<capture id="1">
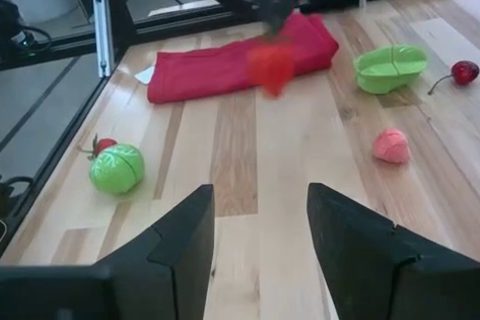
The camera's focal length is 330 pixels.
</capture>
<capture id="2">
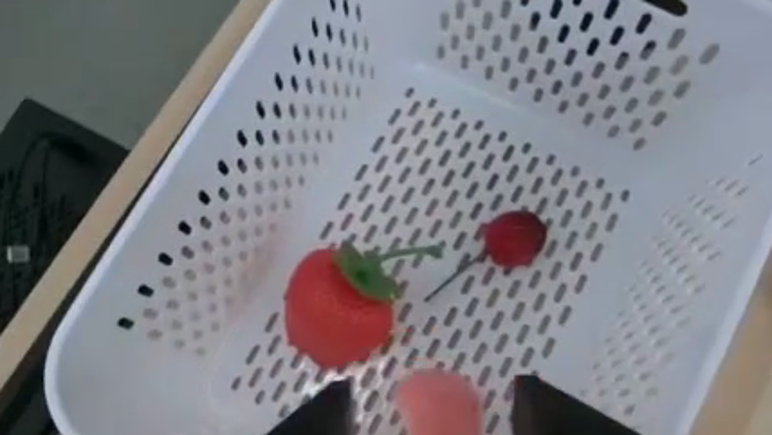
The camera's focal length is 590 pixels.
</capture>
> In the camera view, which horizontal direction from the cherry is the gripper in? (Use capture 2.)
left
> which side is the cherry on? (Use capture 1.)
right
